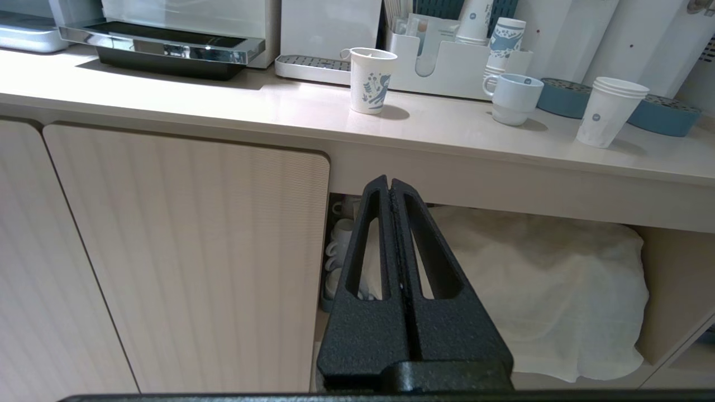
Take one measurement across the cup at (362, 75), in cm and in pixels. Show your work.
Physical size ≈ 10.2 cm
Edges: (353, 109), (370, 48)
Size in the image = sqrt((370 - 353)^2 + (109 - 48)^2) = 63 px
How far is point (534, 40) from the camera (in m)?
0.777
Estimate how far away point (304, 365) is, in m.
0.811
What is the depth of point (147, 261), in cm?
63.8
